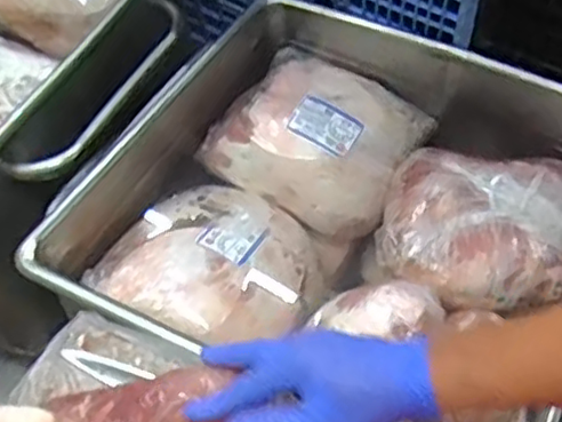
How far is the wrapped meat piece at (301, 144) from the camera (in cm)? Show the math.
Edges: (217, 121), (380, 218)
True size ~ 31.1 cm
Size in the image = sqrt((380 - 217)**2 + (218 - 121)**2) = 190 px
Focal length ~ 730 px
Distance = focal length * true size / size in the image = 730 * 31.1 / 190 = 119.5 cm
